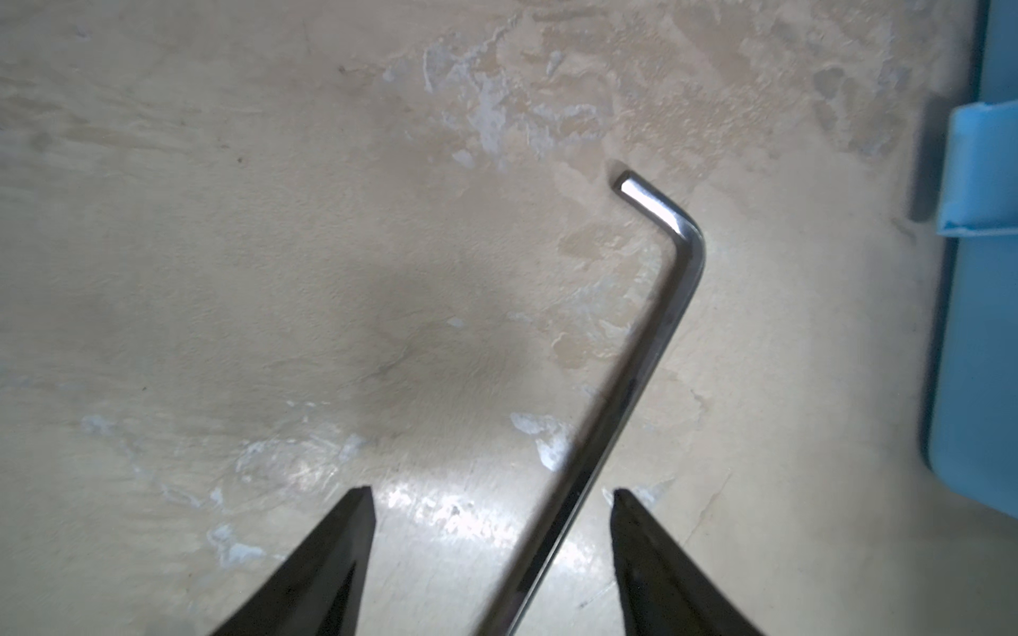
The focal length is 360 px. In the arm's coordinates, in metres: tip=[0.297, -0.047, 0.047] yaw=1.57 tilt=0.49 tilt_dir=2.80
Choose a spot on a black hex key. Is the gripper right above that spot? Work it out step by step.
Black hex key: pixel (622, 396)
Going straight down, the gripper lands at: (469, 458)
Gap right in the picture ≈ 0.056 m
Gap up in the picture ≈ 0.020 m
Picture right, in the arm's axes = (cos(yaw), sin(yaw)) = (cos(1.57), sin(1.57)) = (0.001, 1.000)
Picture up, in the arm's axes = (-sin(yaw), cos(yaw)) = (-1.000, 0.001)
Move = gap right × picture right + gap up × picture up = 0.056 × (0.001, 1.000) + 0.020 × (-1.000, 0.001) = (-0.020, 0.056) m
New position = tip + move = (0.297, -0.047) + (-0.020, 0.056) = (0.277, 0.009) m
Distance to move = √((-0.020)² + 0.056²) = 0.059 m
Lined up (within 0.02 m)? 0.059 ≥ 0.02, so no
